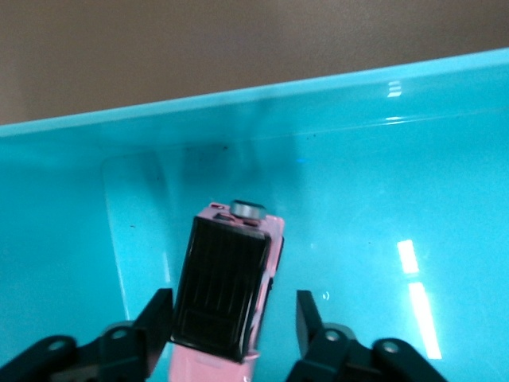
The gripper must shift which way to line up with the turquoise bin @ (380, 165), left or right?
right

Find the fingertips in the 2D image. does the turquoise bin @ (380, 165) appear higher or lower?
higher

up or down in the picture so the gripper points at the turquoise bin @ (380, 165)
up

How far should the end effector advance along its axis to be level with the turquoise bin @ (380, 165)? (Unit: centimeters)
3.3

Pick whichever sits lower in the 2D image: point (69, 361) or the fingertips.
point (69, 361)

